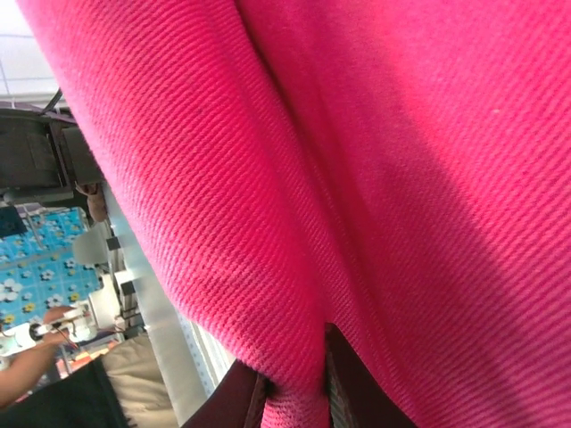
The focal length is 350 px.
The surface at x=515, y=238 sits 7.9 centimeters from the camera.
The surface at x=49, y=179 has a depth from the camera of 33.7 centimeters.
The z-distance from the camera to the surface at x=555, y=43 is 6.4 centimeters.
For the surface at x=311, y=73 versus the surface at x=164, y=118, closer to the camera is the surface at x=164, y=118.
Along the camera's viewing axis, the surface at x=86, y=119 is 8.3 centimeters out.
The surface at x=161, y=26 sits 7.8 centimeters from the camera.
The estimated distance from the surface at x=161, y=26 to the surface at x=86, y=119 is 2.8 centimeters.
